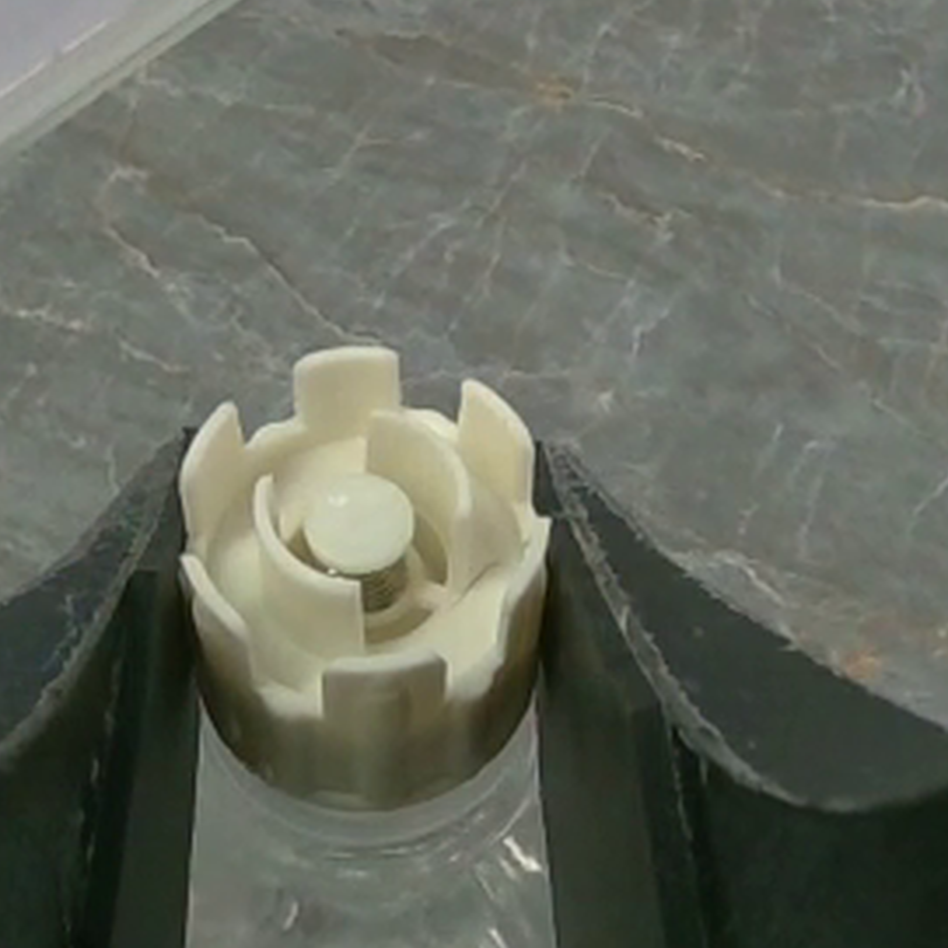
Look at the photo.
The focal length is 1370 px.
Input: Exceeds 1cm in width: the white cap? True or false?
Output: true
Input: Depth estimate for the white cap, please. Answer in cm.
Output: 11.1
